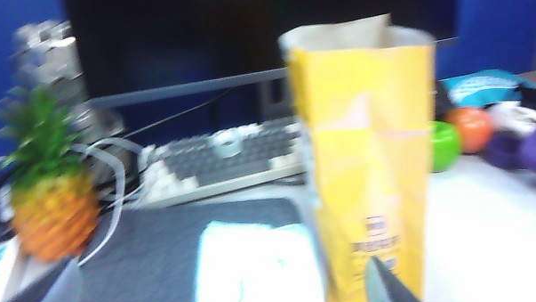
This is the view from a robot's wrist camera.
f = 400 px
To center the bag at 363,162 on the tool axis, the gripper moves 9.7 centimeters to the right and 13.7 centimeters down.
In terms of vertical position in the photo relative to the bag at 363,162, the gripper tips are further down.
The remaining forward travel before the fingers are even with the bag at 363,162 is 21.6 centimeters.
